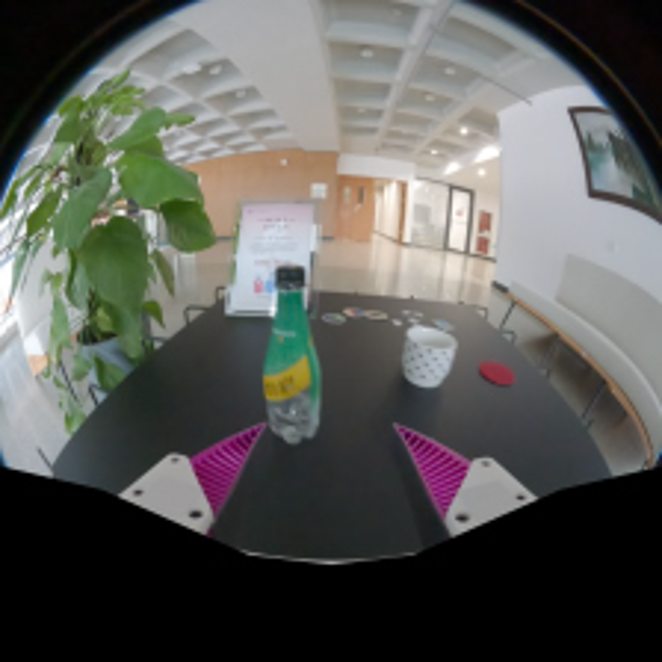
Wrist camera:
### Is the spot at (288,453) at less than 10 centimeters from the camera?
no

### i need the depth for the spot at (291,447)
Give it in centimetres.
approx. 29 centimeters

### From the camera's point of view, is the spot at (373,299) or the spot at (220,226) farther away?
the spot at (220,226)

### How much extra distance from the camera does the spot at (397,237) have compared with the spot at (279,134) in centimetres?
approx. 224 centimeters

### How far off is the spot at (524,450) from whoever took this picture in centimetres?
approx. 27 centimeters

